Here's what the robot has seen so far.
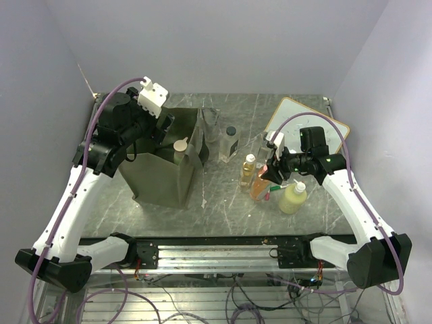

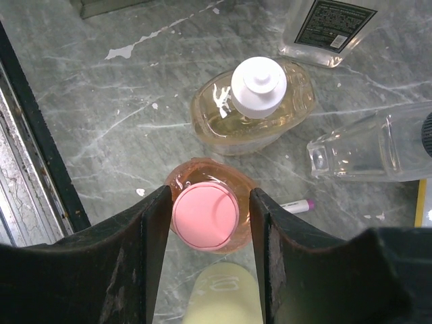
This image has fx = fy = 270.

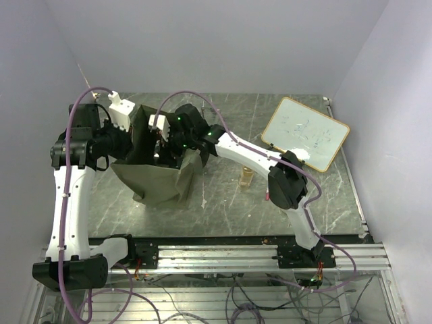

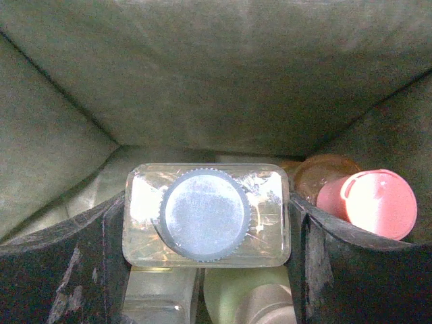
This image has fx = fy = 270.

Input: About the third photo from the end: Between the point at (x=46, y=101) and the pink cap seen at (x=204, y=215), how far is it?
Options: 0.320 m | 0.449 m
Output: 0.320 m
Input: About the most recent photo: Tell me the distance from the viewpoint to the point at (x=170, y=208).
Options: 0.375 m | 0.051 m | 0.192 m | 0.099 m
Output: 0.099 m
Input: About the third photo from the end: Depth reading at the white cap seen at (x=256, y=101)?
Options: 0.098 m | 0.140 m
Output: 0.140 m
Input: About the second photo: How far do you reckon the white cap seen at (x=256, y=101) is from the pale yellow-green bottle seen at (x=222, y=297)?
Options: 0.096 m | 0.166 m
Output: 0.166 m
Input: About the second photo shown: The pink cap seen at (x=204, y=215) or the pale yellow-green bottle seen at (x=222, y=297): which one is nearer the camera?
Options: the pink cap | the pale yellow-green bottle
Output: the pink cap
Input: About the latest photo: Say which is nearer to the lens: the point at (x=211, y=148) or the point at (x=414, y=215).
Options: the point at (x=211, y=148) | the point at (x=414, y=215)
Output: the point at (x=414, y=215)
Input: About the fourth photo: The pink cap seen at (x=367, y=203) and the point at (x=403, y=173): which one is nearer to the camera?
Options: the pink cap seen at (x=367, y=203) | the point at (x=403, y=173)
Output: the pink cap seen at (x=367, y=203)
